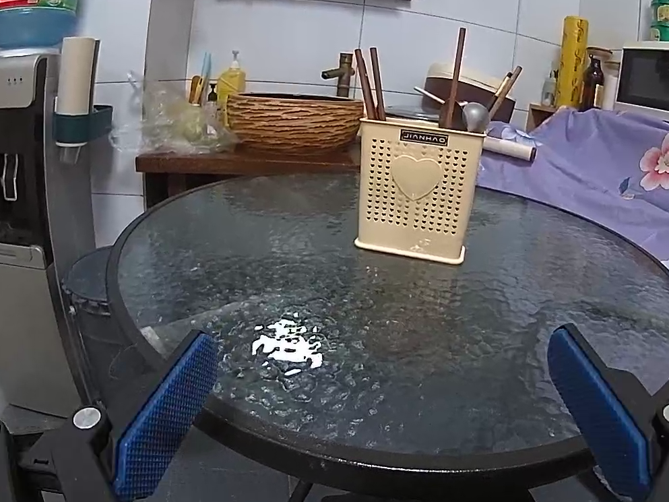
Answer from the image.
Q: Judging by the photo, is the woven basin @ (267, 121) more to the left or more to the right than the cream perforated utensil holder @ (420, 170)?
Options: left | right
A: left
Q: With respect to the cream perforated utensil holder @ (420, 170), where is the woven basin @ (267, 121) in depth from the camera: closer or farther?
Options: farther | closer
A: farther
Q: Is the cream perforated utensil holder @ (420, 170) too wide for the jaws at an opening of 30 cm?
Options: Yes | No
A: No
